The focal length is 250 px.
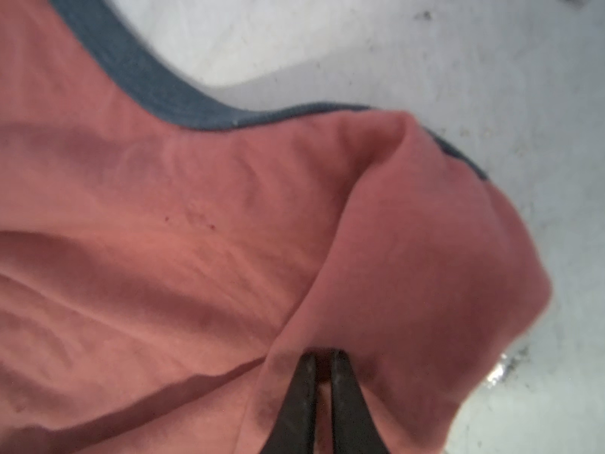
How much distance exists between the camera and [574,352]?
7.6 centimetres

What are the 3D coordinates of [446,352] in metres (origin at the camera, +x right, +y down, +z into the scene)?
(0.046, 0.037, 0.078)

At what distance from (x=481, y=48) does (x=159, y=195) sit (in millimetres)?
115

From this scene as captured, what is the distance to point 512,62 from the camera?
0.233 feet

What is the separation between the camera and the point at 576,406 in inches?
3.07

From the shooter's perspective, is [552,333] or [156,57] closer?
[552,333]

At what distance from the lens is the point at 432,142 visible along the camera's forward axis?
0.244 feet

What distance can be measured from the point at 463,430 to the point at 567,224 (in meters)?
0.076

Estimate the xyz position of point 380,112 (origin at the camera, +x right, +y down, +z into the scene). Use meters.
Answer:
(0.025, -0.035, 0.080)

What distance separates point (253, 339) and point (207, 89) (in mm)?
90

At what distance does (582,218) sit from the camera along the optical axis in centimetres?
7.1

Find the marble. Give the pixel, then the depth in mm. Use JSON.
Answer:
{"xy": [508, 369], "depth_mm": 83}

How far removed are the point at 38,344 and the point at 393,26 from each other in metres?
0.202

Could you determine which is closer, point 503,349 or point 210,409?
point 503,349

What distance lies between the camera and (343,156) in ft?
0.269

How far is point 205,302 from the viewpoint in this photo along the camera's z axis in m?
0.106

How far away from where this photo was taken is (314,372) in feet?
0.274
